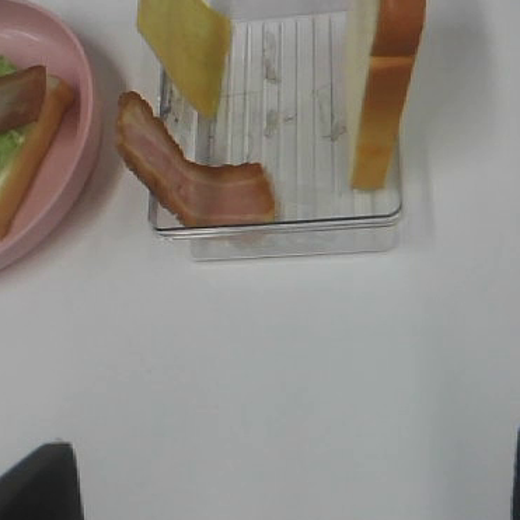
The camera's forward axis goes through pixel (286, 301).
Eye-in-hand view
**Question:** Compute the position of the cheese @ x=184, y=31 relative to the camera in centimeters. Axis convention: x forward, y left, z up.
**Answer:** 40.8, 5.9, 15.5

